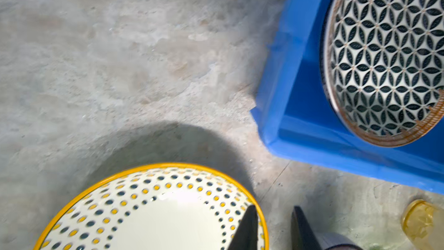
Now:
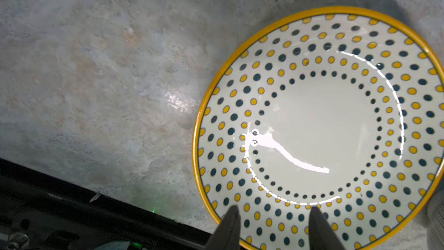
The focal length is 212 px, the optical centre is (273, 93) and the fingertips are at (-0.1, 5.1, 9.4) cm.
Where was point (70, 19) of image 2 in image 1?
out of view
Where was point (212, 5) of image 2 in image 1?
[35, 178]
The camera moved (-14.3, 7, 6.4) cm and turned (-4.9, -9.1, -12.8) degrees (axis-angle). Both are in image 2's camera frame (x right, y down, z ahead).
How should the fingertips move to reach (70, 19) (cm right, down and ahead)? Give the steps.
Match in image 1: out of view, so can't triangulate
Depth by eye ≈ 15.3 cm
Right of the camera ≈ -14.7 cm
Down from the camera ≈ -5.1 cm
Offset = (right, down, depth) - fingertips = (-14.7, -5.1, 15.3) - (-0.1, 5.1, 9.4) = (-14.6, -10.2, 5.9) cm
Is that point where the fingertips would close? no
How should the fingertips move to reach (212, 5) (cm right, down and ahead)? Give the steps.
Match in image 1: (35, 178)
Lens distortion: small
Corrected for the turn = (35, 178) rotated by (4.9, 9.1, 12.8) degrees = (95, 105)
Disparity in x = 95 - 212 = -117 px
Pixels from centre = 95 - 273 = -178 px
Depth = (focal length * move right - pixels from centre * move ahead) / disparity = (212 * (-14.3) - (-178) * 6.4) / (-117) = (-3031.6 - (-1139.2)) / (-117) = -1892.4 / (-117) = 16.2 cm
Right of the camera ≈ -4.7 cm
Down from the camera ≈ -6.3 cm
Offset = (right, down, depth) - fingertips = (-4.7, -6.3, 16.2) - (-0.1, 5.1, 9.4) = (-4.6, -11.4, 6.8) cm
Is that point where the fingertips would close? no
